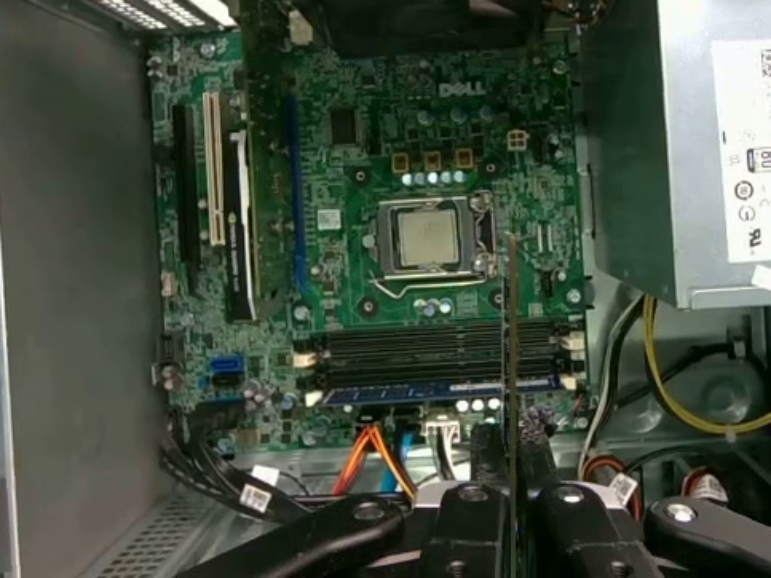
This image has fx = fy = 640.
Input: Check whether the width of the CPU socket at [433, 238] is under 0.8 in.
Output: No.
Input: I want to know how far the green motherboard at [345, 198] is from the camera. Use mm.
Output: 364 mm.
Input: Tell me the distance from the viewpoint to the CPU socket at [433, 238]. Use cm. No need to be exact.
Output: 36 cm.
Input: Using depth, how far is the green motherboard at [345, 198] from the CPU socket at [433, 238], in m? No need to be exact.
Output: 0.06 m.
